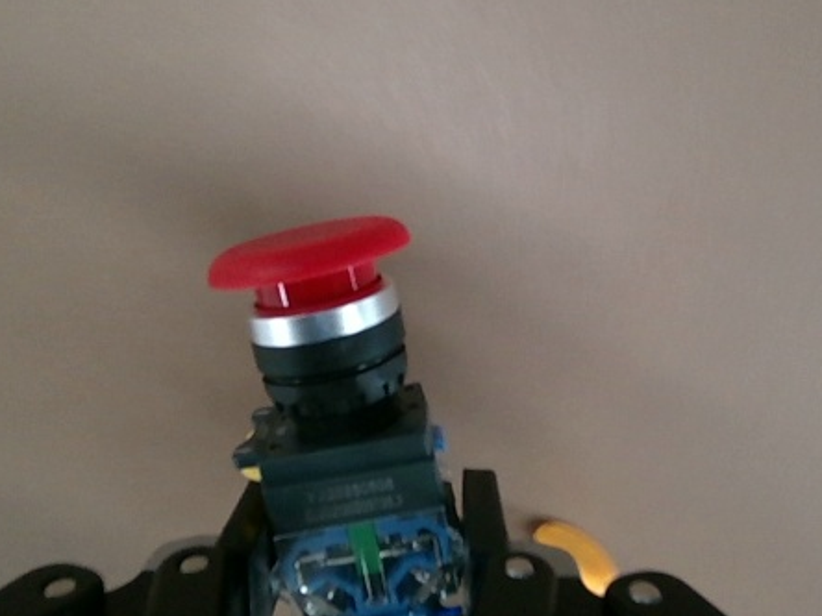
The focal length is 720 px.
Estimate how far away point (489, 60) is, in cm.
28.2
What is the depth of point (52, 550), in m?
0.310
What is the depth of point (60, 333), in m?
0.292
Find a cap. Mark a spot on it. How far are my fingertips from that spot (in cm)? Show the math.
Where the fingertips would meet: at (379, 511), depth ≈ 16.4 cm
Cap: at (310, 256), depth ≈ 13.7 cm
Ahead = object depth - fingertip depth = 13.7 - 16.4 = -2.7 cm
Right of the fingertips ≈ -1.1 cm
Down from the fingertips ≈ -5.9 cm
Total distance = √(ahead² + right² + down²) = √((-2.7)² + (-1.1)² + (-5.9)²) = 6.6 cm
